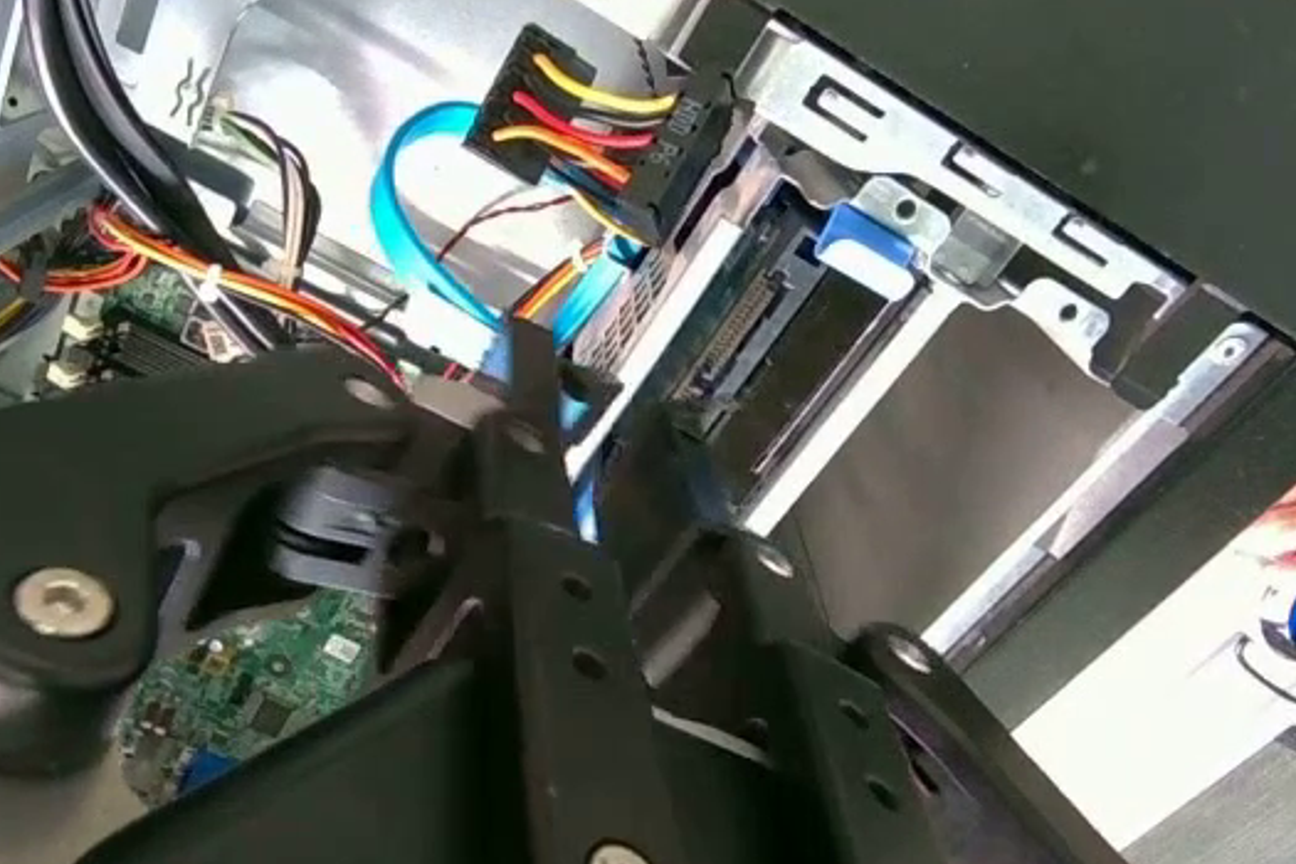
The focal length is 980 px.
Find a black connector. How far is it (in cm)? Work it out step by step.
Position in the image: (665, 178)
Endpoints: (636, 230), (721, 74)
Size in the image = sqrt((721 - 636)**2 + (230 - 74)**2) = 178 px
Real size ~ 2.6 cm
Depth = focal length * real size / size in the image = 980 * 2.6 / 178 = 14.3 cm
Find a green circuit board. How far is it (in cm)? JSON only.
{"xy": [253, 685], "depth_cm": 42.3}
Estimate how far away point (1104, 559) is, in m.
0.176
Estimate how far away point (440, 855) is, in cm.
6.8
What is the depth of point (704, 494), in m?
0.137
